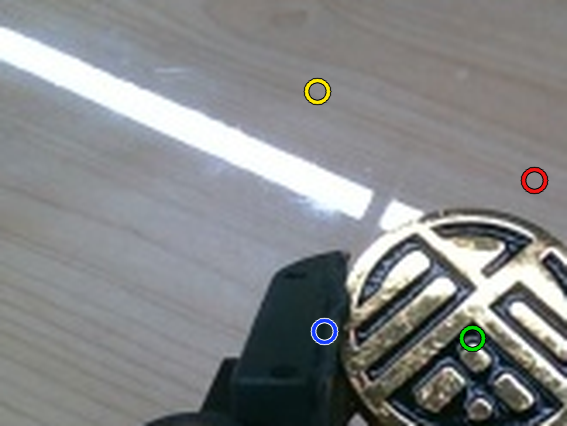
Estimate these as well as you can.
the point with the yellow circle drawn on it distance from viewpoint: 18 cm.
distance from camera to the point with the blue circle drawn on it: 8 cm.
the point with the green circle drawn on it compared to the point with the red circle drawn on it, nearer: The point with the green circle drawn on it.
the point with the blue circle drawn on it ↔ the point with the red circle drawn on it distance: 10 cm.
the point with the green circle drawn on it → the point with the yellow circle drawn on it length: 11 cm.
